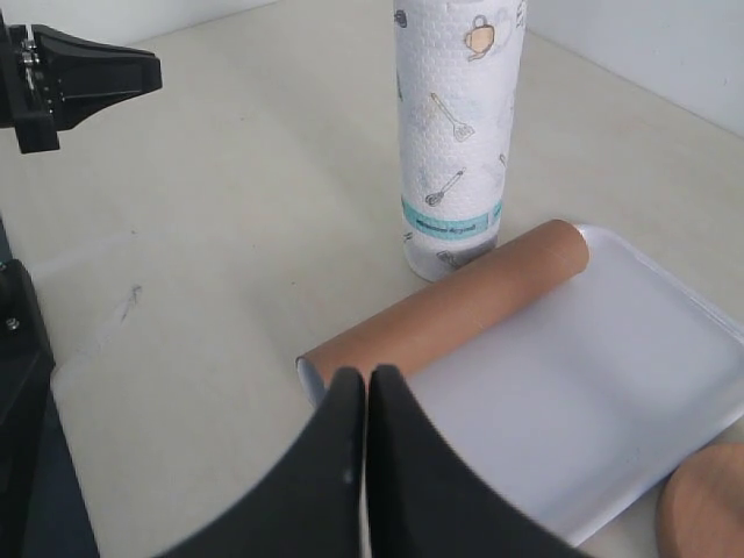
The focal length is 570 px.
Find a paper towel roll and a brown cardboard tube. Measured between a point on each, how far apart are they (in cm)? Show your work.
Paper towel roll: pixel (455, 128), depth ≈ 37.9 cm
Brown cardboard tube: pixel (466, 308), depth ≈ 42.1 cm
Gap in the image plane ≈ 12.4 cm
Depth gap = 42.1 - 37.9 = 4.2 cm
Straight-line distance = sqrt(gap in the image plane^2 + depth gap^2) = sqrt(12.4^2 + 4.2^2) = 13.1 cm
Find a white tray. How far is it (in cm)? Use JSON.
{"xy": [606, 384], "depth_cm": 42.2}
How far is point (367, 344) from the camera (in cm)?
39.7
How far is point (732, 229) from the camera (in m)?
0.532
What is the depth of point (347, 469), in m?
0.079
